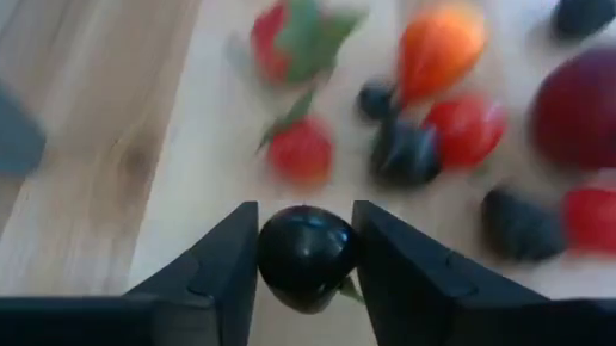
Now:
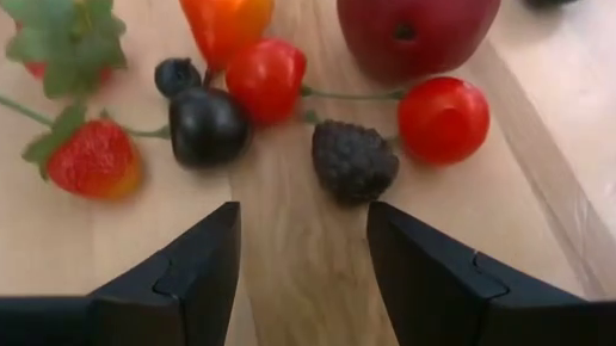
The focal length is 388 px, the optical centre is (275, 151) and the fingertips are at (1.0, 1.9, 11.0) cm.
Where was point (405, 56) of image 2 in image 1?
[598, 156]
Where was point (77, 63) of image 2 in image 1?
[309, 62]
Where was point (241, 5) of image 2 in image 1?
[459, 62]
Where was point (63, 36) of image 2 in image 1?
[307, 40]
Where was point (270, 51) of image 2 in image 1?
[473, 112]
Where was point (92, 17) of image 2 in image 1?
[333, 30]
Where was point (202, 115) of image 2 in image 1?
[406, 146]
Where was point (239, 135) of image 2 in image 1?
[432, 172]
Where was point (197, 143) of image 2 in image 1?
[392, 167]
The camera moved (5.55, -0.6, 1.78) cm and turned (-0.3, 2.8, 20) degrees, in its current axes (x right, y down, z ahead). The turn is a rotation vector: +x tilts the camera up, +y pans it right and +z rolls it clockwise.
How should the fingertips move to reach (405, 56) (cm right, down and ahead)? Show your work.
Same point in image 1: (598, 156)
Lens distortion: small
With the camera's turn undone = (598, 156) rotated by (0.3, -2.8, -20) degrees = (550, 50)
Shift in x = 550 − 405 = 145 px
Pixels from centre = 550 − 275 = 275 px
Depth = (focal length × move right − pixels from centre × move ahead) ÷ shift = (388 × 5.55 − 275 × 1.78) ÷ 145 = (2153.4 − 489.5) ÷ 145 = 1663.9 ÷ 145 = 11.5 cm
Right of the camera = (x − centre x) × depth ÷ focal length = (405 − 275) × 11.5 ÷ 388 = 3.9 cm
Down from the camera = (y − centre y) × depth ÷ focal length = (56 − 151) × 11.5 ÷ 388 = -2.8 cm
From the fingertips = (right, down, depth) − fingertips = (3.9, -2.8, 11.5) − (1.0, 1.9, 11.0) = (2.9, -4.7, 0.5) cm
Would the fingertips close on that exact spot? no
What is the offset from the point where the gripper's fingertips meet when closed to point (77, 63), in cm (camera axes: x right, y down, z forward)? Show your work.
Same point in image 1: (309, 62)
Lens distortion: small
With the camera's turn undone = (309, 62) rotated by (0.3, -2.8, -20) degrees = (258, 57)
Shift in x = 258 − 77 = 181 px
Pixels from centre = 258 − 275 = -17 px
Depth = (focal length × move right − pixels from centre × move ahead) ÷ shift = (388 × 5.55 − (-17) × 1.78) ÷ 181 = (2153.4 − (-30.26)) ÷ 181 = 2183.66 ÷ 181 = 12.1 cm
Right of the camera = (x − centre x) × depth ÷ focal length = (77 − 275) × 12.1 ÷ 388 = -6.2 cm
Down from the camera = (y − centre y) × depth ÷ focal length = (63 − 151) × 12.1 ÷ 388 = -2.7 cm
From the fingertips = (right, down, depth) − fingertips = (-6.2, -2.7, 12.1) − (1.0, 1.9, 11.0) = (-7.2, -4.6, 1.1) cm
Would the fingertips close on that exact spot? no
